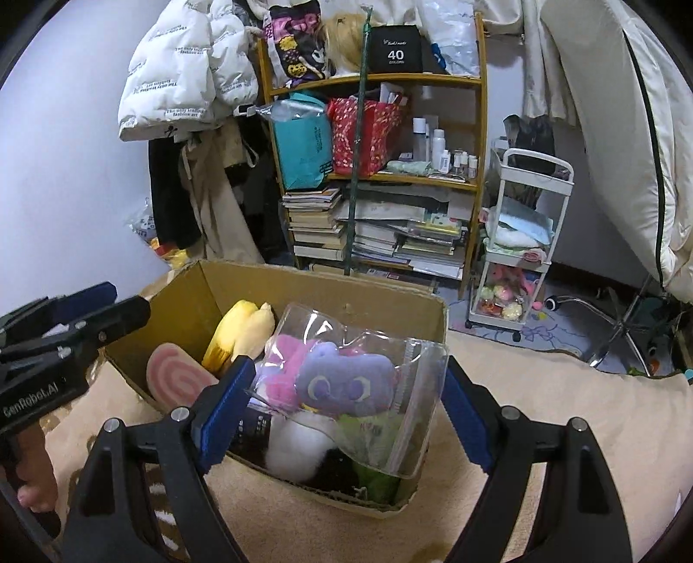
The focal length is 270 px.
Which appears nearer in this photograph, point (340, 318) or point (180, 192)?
point (340, 318)

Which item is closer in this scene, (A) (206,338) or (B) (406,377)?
(B) (406,377)

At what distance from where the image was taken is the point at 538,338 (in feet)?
2.42

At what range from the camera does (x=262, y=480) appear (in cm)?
17.6

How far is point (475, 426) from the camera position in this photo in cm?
7.0

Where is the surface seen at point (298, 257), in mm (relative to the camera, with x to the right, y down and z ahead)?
(-198, -126, 1113)

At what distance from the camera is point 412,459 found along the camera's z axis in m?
0.10

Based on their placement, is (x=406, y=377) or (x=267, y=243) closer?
(x=406, y=377)

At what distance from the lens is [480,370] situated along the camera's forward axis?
0.25 metres

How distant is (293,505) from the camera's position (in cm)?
15.9

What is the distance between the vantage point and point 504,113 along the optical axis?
2.263 feet

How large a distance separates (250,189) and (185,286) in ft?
2.92

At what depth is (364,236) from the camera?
0.94m

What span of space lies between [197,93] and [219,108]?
162 millimetres

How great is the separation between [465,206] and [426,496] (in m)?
0.84

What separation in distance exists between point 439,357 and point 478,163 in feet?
2.55

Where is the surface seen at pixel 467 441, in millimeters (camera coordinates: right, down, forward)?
(41, 52, 72)
